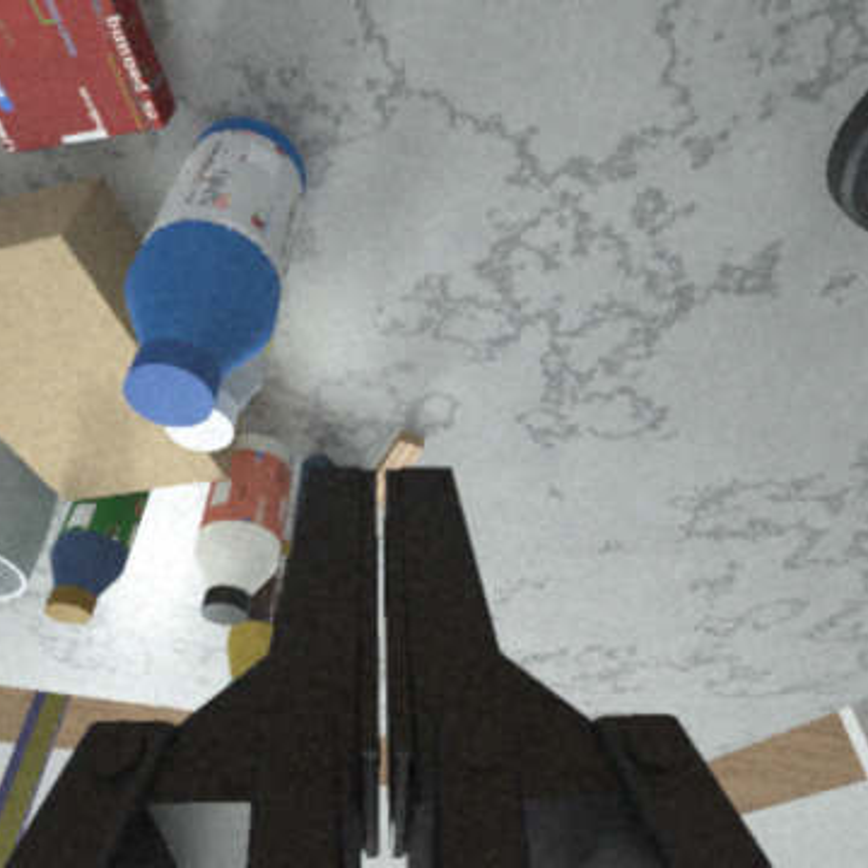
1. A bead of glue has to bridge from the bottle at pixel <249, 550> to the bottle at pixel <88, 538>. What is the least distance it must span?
5.6cm
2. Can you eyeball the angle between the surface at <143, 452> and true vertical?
90 deg
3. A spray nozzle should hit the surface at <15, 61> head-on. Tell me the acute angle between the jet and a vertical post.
0 deg
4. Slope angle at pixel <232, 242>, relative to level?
89 deg
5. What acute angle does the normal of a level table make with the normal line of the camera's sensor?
48 deg
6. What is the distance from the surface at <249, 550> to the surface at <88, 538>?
11.7cm
